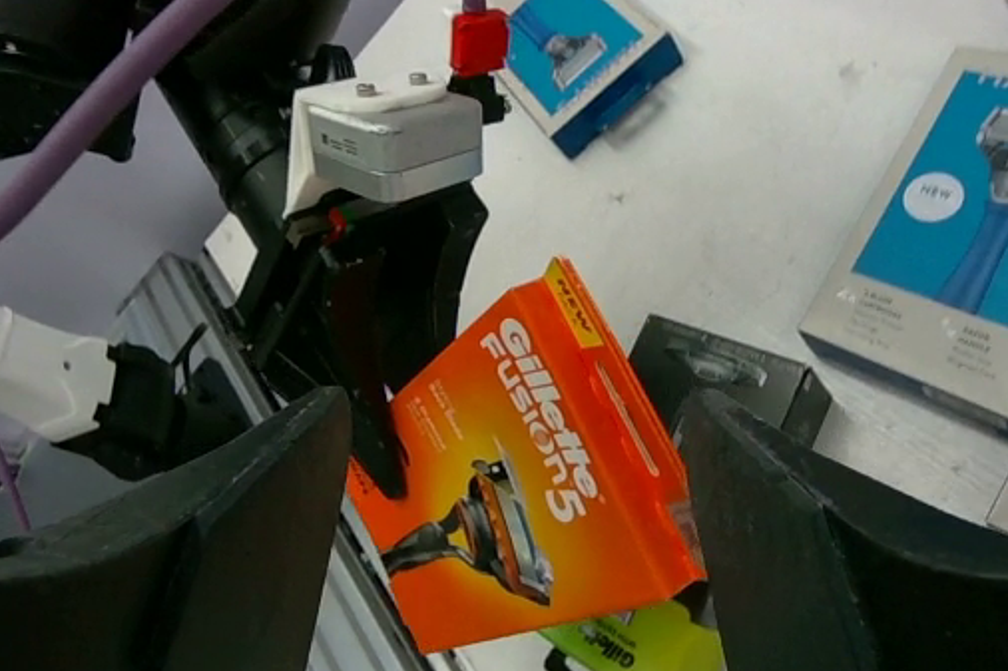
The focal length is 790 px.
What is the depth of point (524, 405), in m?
0.24
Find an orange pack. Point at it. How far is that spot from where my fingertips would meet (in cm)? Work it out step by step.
Where the fingertips would meet: at (502, 387), depth ≈ 14.9 cm
Orange pack: at (542, 518), depth ≈ 25.0 cm
Forward = object depth − fingertip depth = 25.0 − 14.9 = 10.1 cm
Right of the fingertips ≈ 1.1 cm
Down from the fingertips ≈ 5.5 cm
Total distance = √(forward² + right² + down²) = √(10.1² + 1.1² + 5.5²) = 11.6 cm
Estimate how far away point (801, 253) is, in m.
0.47
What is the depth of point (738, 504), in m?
0.11
